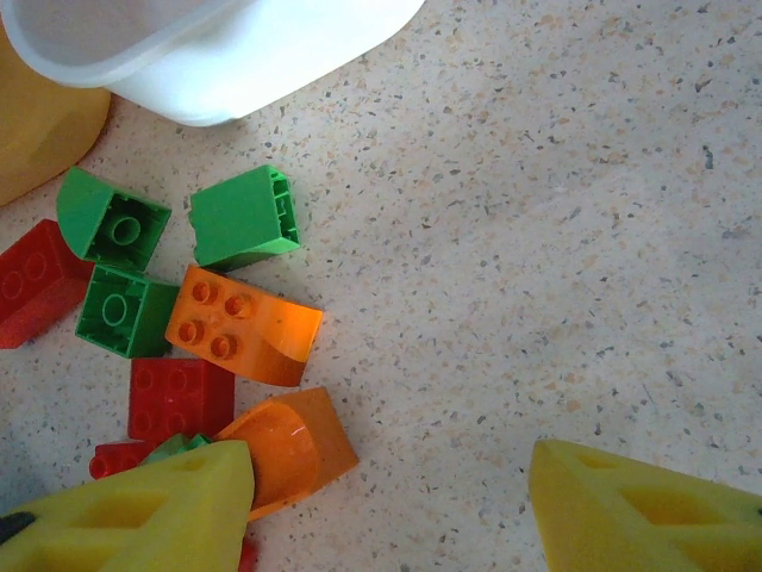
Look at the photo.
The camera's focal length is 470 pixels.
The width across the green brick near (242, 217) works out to 4.1 cm.
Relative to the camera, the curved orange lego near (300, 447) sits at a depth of 14.9 cm.
